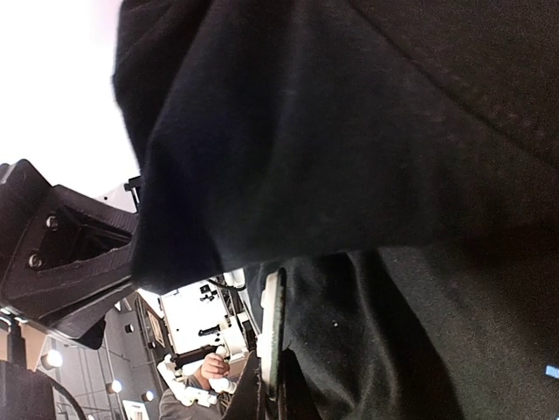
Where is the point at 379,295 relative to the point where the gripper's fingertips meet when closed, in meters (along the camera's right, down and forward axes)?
(0.047, -0.015, 0.029)

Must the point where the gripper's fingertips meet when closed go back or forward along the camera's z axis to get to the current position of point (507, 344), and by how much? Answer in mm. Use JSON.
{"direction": "back", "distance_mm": 28}

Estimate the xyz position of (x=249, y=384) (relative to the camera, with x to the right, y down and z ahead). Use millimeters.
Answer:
(-6, 46, 71)

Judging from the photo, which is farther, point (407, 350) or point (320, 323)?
point (320, 323)

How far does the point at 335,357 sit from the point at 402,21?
14.7 cm

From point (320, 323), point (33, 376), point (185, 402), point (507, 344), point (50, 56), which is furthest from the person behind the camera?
point (185, 402)

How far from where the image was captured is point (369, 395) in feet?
0.38

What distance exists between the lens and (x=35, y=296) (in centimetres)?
9.2

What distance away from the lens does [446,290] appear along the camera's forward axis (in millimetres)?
90

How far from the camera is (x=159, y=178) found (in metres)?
0.09

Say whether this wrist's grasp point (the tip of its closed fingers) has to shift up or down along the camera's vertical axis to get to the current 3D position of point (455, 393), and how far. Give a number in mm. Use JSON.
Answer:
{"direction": "down", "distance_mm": 23}

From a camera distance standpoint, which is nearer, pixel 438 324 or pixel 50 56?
pixel 438 324

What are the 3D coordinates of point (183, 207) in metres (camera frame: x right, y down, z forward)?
(-0.027, -0.001, 0.090)

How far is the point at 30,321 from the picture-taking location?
0.10 metres

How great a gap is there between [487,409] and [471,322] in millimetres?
38

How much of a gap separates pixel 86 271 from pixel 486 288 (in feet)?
0.46

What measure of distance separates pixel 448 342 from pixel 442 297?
2.0 centimetres

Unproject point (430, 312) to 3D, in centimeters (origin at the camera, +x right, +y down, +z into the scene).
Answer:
(6.2, 4.0, 10.1)

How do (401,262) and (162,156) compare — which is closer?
(162,156)

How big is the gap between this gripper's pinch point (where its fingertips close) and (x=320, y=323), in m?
0.06

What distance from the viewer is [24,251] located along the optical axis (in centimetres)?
10.1

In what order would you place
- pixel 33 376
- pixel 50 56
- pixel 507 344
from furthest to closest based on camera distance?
pixel 50 56 > pixel 33 376 > pixel 507 344

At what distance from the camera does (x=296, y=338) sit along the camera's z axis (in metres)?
0.16

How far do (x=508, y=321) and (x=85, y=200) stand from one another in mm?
176

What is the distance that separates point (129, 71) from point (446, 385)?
0.561 feet

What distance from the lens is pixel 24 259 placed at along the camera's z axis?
9.9 cm

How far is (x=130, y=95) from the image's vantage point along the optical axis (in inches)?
3.58
